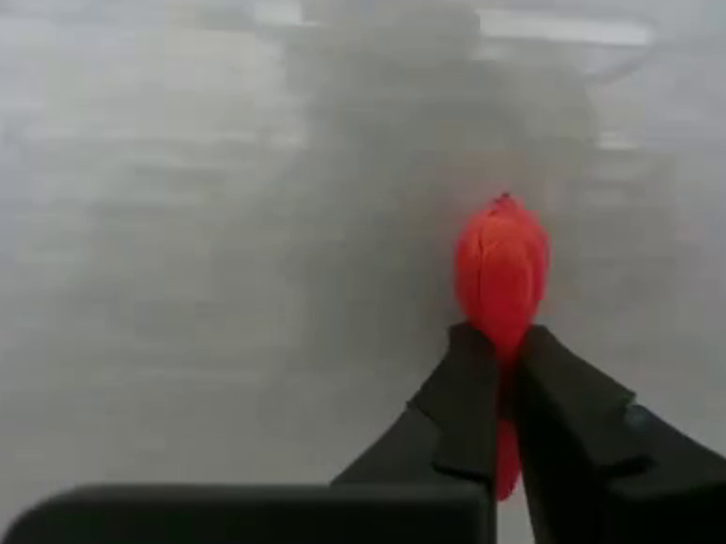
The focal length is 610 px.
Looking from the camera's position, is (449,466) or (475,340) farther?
(475,340)

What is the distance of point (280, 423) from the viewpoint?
0.373 feet

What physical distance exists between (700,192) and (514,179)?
0.03 m

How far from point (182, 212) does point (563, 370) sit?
64 mm

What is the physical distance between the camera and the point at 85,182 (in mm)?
100

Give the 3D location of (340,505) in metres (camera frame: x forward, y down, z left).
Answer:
(0.035, 0.013, 0.001)

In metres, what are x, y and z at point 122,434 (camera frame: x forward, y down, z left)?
(0.114, 0.029, 0.042)

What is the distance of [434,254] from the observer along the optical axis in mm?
103

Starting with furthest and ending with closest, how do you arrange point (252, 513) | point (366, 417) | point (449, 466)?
point (366, 417), point (449, 466), point (252, 513)

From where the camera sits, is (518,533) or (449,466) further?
(518,533)

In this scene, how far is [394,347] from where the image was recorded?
0.11 meters

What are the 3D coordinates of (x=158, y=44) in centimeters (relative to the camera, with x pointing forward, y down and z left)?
(9.3, -3.4, 3.0)

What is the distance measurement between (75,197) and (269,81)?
0.04 metres

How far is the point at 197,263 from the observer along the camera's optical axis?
104mm

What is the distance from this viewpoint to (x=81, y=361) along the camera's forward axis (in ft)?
0.36

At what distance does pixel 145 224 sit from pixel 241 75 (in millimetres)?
28

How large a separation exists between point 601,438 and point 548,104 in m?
0.06

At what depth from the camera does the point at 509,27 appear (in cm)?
9.2

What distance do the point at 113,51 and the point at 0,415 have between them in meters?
0.07

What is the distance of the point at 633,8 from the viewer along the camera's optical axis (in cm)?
9.0

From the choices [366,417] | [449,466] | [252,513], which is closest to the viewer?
[252,513]

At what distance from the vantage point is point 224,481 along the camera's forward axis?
117 mm
